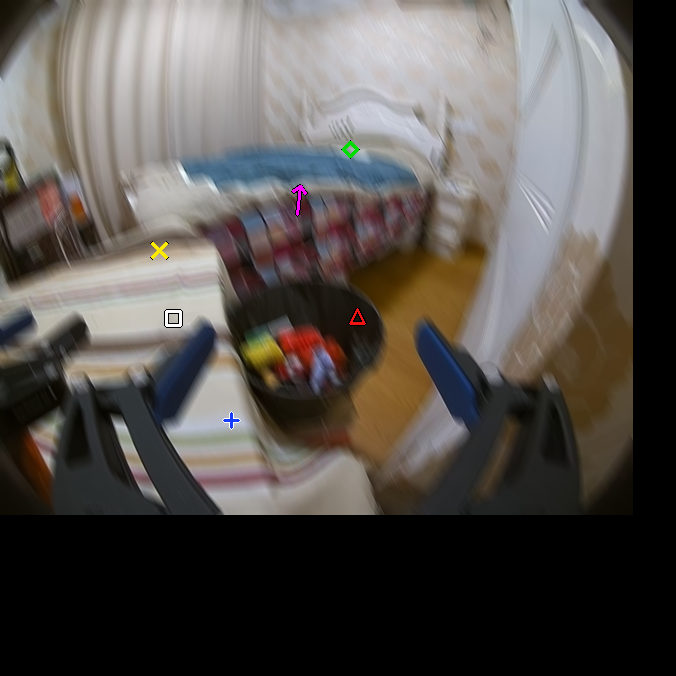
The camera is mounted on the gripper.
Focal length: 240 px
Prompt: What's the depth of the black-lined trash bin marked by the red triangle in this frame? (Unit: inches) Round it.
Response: 18 in

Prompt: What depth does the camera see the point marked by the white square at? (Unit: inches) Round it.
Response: 11 in

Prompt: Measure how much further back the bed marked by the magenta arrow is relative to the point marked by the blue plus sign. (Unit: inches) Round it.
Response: 23 in

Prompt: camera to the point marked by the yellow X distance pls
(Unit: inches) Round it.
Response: 17 in

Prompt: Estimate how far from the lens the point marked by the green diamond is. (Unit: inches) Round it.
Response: 71 in

